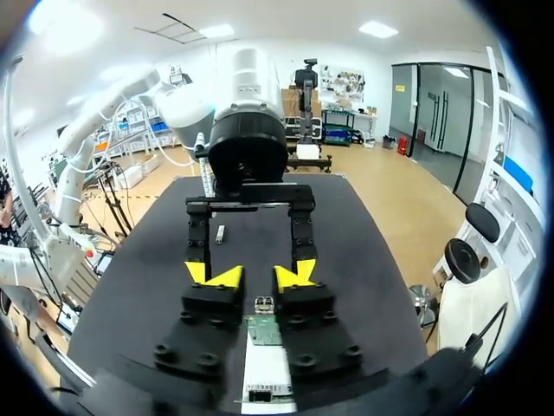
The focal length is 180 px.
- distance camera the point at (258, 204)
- 7.4 in
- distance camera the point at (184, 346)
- 1.9 in
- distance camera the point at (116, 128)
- 91.9 in
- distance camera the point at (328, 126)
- 135.0 in
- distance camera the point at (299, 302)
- 2.9 in
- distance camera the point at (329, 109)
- 134.1 in
